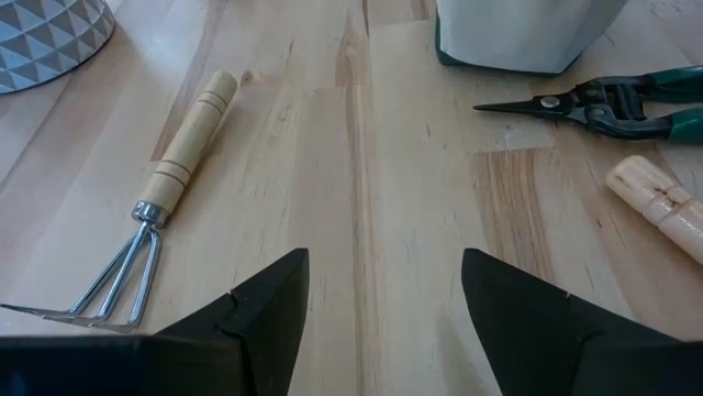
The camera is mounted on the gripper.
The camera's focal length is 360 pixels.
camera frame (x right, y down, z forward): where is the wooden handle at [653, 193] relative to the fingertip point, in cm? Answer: (10.7, -2.2, 2.9)
